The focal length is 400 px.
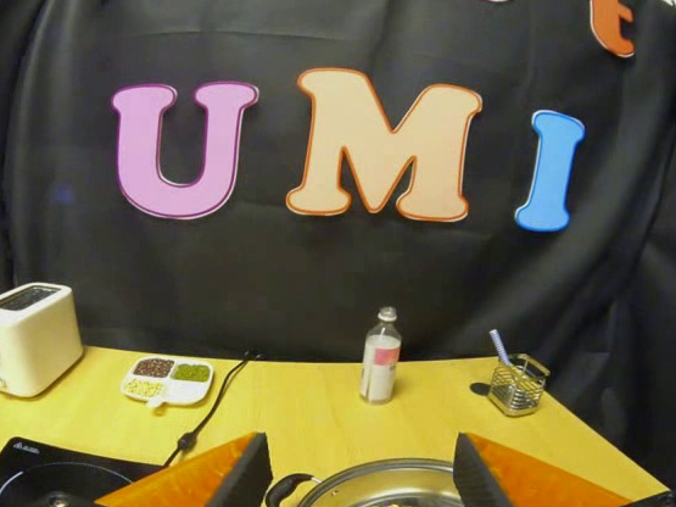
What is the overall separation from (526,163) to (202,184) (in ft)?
2.018

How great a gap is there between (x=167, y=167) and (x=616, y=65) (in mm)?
988

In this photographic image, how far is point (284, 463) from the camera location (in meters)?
0.441

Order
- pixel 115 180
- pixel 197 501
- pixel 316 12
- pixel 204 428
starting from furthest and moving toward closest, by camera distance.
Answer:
pixel 115 180, pixel 316 12, pixel 204 428, pixel 197 501

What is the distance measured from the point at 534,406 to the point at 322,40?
0.820 metres

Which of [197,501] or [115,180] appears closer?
[197,501]

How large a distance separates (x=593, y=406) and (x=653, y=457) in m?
0.264

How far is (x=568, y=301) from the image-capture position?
2.532 feet

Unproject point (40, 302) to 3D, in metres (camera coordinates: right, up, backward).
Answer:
(-0.507, -0.087, -0.515)

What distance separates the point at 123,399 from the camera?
1.744 ft

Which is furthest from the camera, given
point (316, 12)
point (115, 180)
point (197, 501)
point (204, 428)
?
point (115, 180)

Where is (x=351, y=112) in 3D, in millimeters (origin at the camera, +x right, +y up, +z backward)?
(20, 278, -636)

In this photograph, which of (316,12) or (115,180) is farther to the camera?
(115,180)

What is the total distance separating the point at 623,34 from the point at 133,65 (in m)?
1.072

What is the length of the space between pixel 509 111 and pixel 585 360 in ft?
2.380

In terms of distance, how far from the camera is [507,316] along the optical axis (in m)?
0.772

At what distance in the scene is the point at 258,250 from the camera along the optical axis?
71.6 centimetres

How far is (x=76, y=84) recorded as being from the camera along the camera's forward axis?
613 mm

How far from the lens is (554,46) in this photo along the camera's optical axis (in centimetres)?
60.8

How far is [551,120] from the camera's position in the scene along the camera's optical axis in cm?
65.5

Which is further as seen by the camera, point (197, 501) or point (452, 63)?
point (452, 63)

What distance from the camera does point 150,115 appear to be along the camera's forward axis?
25.33 inches

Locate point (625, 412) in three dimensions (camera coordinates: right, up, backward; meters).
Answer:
(0.747, -0.469, -0.732)
